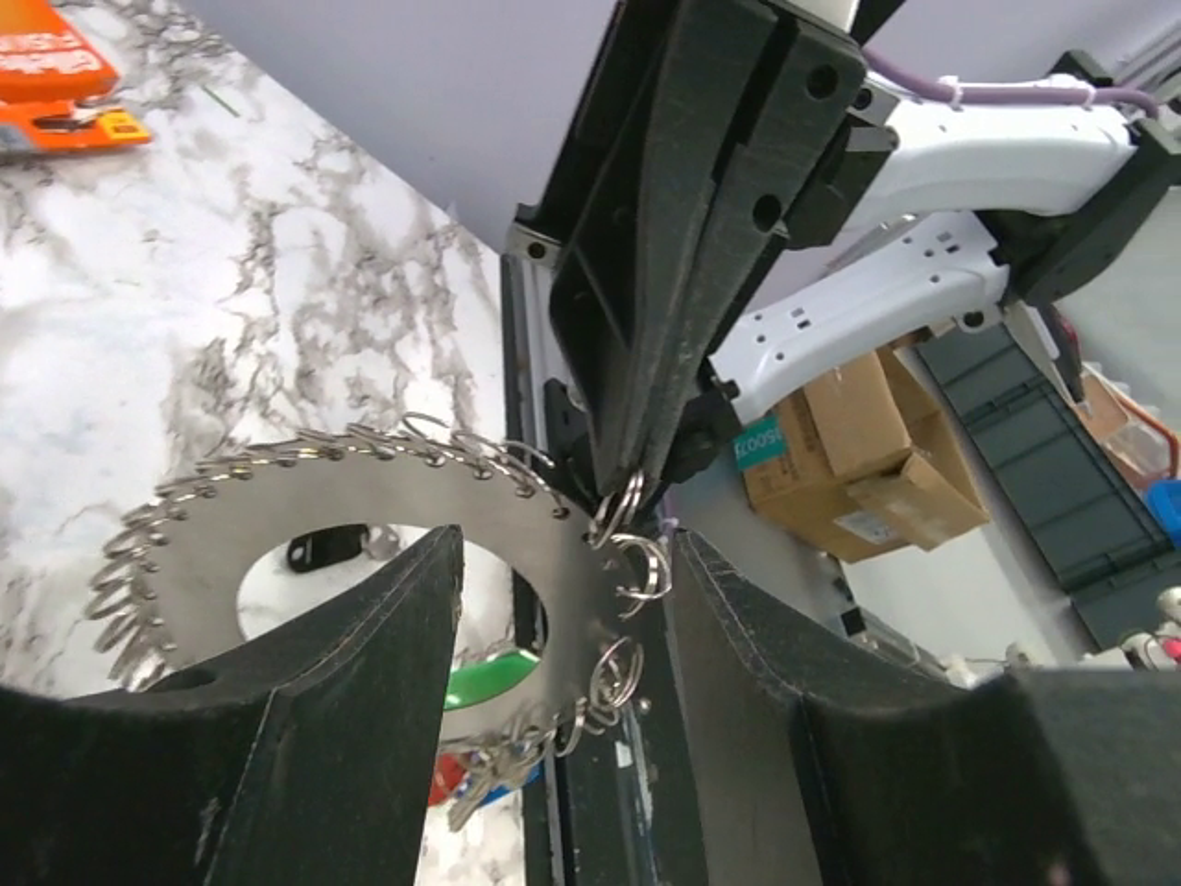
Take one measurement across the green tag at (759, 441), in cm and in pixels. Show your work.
Actual span ≈ 6.0 cm
Edge pixels: (736, 451), (782, 433)
Span in the image = √((782 - 736)² + (451 - 433)²) = 49 px
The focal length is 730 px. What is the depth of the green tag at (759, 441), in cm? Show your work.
Depth = focal length × actual span / span in the image = 730 × 6.0 / 49 = 89.4 cm
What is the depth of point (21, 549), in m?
0.262
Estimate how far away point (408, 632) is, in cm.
10.4
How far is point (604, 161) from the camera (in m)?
0.202
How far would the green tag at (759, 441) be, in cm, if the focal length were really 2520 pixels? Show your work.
Depth = focal length × actual span / span in the image = 2520 × 6.0 / 49 = 308.6 cm
